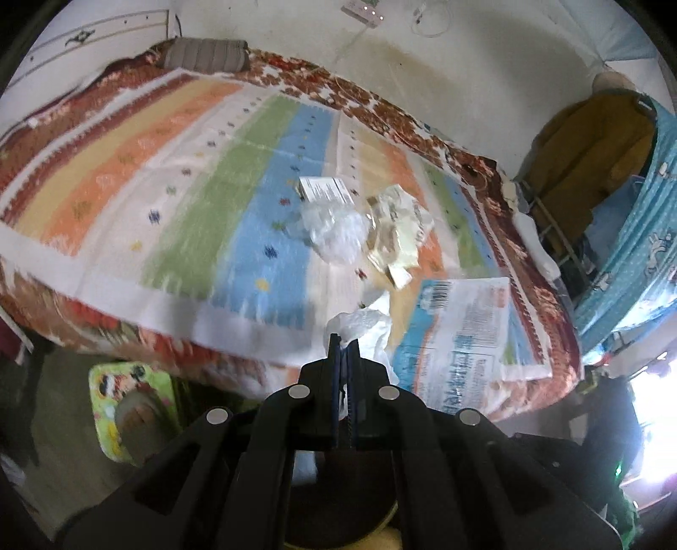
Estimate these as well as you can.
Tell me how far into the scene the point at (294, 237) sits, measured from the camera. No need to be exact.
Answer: It's roughly 40 cm from the lens.
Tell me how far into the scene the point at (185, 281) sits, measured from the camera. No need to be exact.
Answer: It's roughly 27 cm from the lens.
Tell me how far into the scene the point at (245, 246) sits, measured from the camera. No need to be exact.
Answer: It's roughly 34 cm from the lens.
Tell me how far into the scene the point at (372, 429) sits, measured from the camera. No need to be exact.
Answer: It's roughly 7 cm from the lens.
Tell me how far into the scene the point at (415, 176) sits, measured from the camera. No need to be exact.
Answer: It's roughly 79 cm from the lens.
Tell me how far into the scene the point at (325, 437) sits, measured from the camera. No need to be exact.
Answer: It's roughly 6 cm from the lens.
